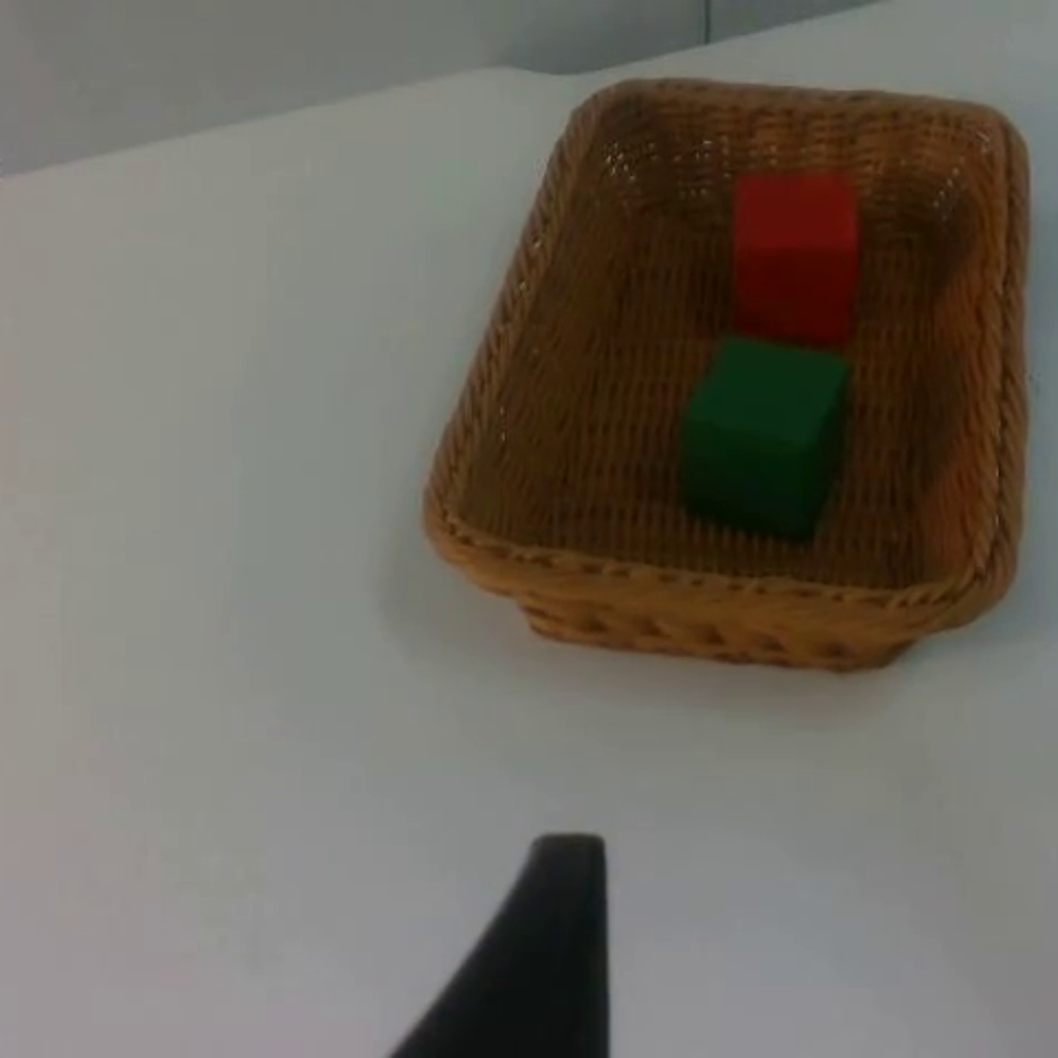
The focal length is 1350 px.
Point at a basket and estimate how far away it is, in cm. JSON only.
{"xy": [554, 501], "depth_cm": 51.6}
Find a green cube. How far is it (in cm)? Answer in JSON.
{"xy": [763, 419], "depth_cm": 46.7}
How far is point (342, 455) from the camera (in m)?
0.554
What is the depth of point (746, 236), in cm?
53.8
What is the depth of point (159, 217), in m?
0.663
